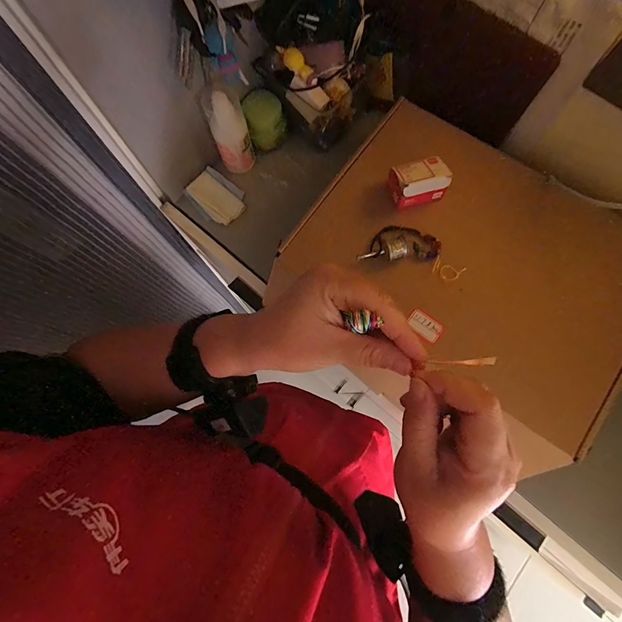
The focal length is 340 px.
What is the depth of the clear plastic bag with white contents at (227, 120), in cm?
43.8
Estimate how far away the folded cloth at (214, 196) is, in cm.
48.5
